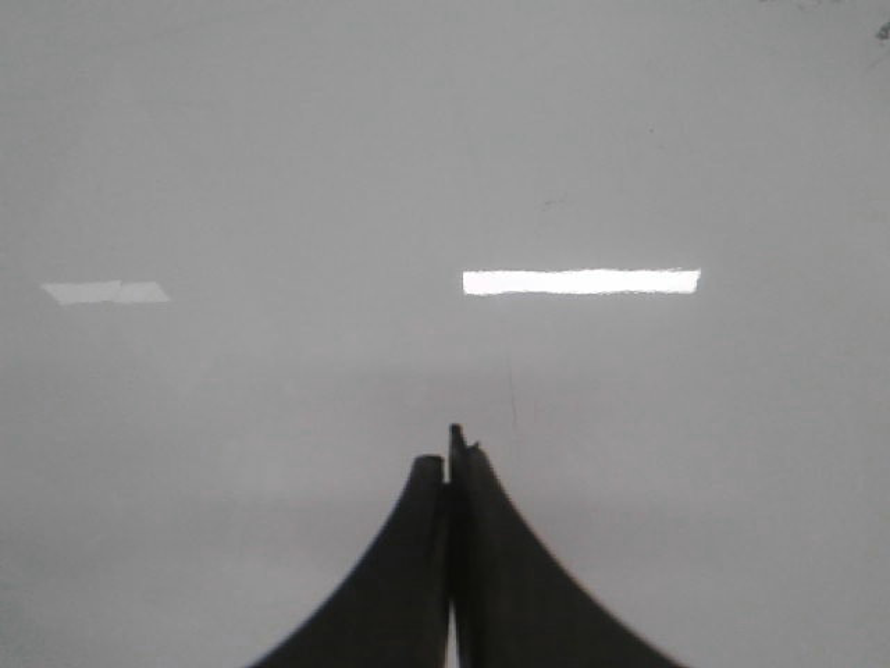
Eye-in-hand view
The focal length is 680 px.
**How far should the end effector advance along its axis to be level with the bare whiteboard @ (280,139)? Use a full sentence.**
The forward distance from the fingertips along the tool axis to the bare whiteboard @ (280,139) is 240 mm.

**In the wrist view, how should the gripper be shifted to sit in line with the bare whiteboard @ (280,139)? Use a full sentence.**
To line the gripper up with the bare whiteboard @ (280,139), it should move 82 mm to the left and 35 mm up.

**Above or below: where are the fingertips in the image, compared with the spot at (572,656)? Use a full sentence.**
In the image, the fingertips are above the spot at (572,656).

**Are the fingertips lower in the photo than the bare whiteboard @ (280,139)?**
Yes.

